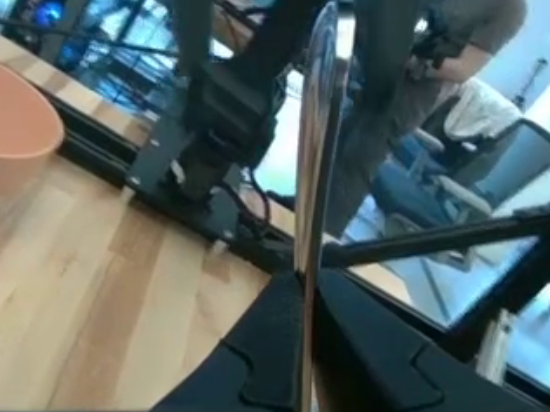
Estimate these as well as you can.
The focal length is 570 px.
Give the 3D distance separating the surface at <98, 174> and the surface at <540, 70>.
They're about 418.1 cm apart.

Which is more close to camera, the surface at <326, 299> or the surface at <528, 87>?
The surface at <326, 299>, by the look of it.

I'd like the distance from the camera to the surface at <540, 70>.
Approximately 406.3 cm.

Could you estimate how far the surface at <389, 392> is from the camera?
Looks like 6.3 cm.

